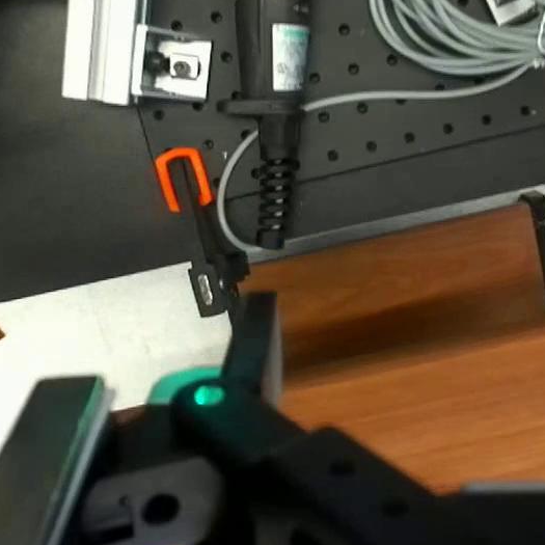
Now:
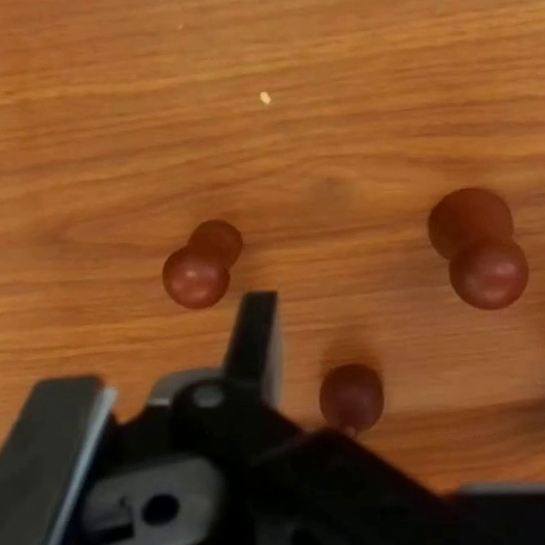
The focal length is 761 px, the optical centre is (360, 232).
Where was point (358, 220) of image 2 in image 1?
out of view
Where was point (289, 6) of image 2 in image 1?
hidden
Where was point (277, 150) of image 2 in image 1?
hidden
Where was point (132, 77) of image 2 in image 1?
hidden
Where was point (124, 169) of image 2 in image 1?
out of view
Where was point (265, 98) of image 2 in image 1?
hidden
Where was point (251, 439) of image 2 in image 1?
on the gripper
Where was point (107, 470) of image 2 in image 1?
on the gripper
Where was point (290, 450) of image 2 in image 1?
on the gripper
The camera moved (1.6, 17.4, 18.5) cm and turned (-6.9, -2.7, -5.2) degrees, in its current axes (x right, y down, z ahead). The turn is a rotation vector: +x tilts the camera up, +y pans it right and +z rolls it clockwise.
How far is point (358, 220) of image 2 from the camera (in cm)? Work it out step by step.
In image 1: out of view, so can't triangulate
Depth ≈ 36.4 cm
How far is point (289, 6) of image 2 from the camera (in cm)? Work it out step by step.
In image 1: hidden, so can't triangulate
Depth ≈ 33.6 cm
